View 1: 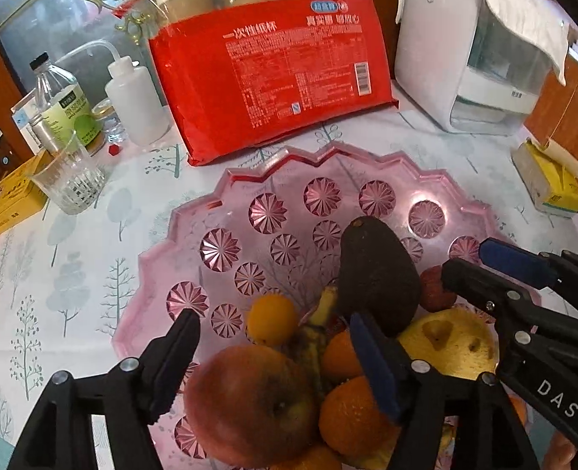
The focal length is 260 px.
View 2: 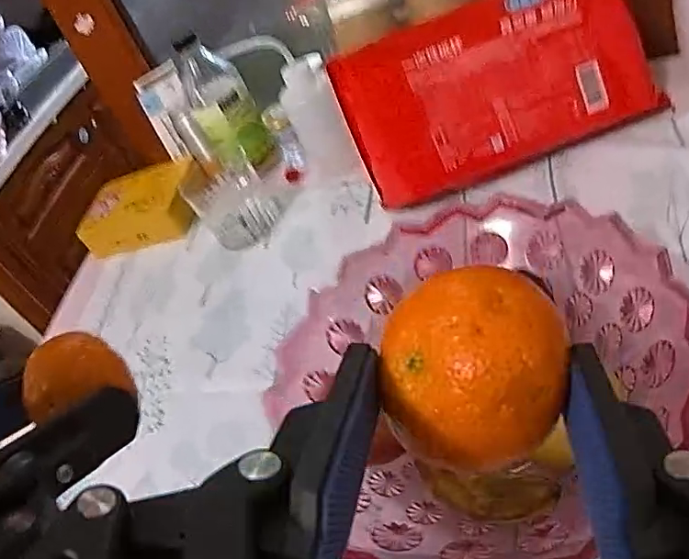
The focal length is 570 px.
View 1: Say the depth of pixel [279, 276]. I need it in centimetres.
Approx. 19.0cm.
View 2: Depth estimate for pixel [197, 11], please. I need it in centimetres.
Approx. 65.4cm.
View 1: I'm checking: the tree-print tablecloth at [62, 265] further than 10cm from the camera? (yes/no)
Yes.
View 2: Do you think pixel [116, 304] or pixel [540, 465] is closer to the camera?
Pixel [540, 465].
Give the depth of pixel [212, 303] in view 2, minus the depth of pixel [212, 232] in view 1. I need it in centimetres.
40.4cm.
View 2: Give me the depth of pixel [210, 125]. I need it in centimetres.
Approx. 62.6cm.
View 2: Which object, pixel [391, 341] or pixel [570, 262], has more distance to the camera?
Pixel [570, 262].
